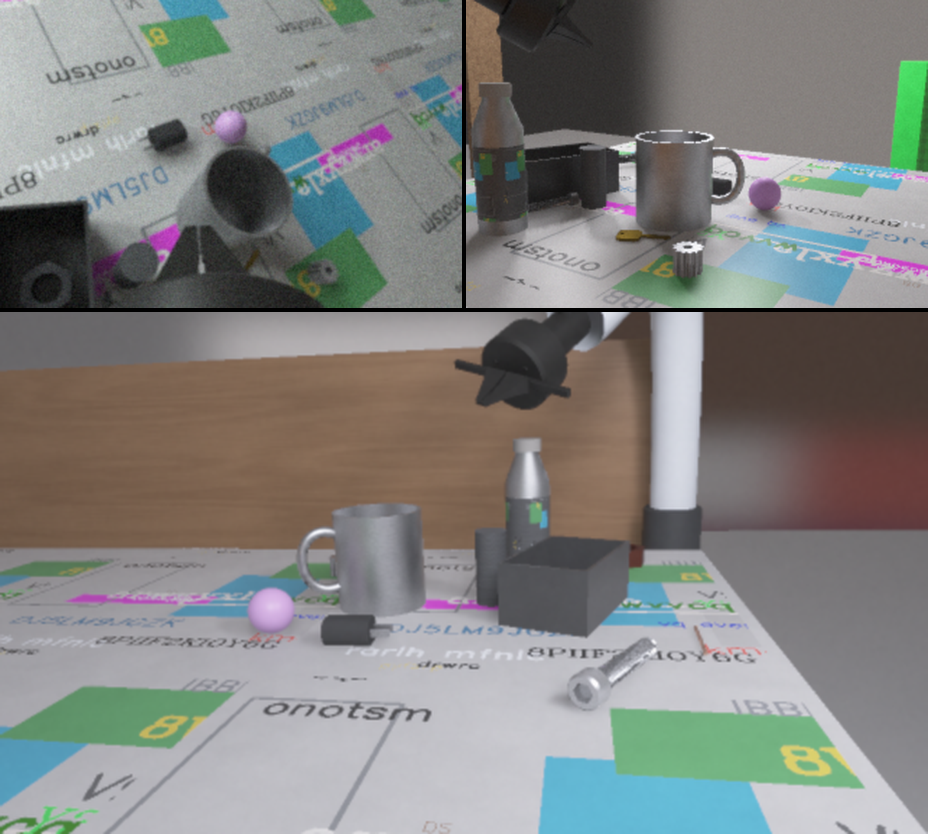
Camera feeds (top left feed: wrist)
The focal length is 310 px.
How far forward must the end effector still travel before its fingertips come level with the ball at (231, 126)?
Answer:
23.0 centimeters.
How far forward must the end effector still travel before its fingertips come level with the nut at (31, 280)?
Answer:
6.3 centimeters.
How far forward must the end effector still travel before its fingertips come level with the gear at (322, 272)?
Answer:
10.7 centimeters.
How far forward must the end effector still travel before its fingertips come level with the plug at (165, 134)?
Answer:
21.4 centimeters.
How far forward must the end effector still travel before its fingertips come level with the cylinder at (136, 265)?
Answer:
5.5 centimeters.
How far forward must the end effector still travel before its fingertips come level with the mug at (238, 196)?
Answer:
17.7 centimeters.
